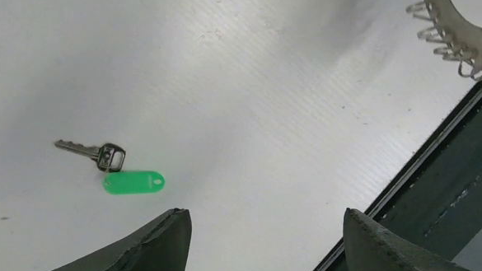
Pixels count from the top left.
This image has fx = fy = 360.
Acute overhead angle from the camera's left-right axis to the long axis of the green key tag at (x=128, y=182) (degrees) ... 6
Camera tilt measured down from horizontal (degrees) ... 72
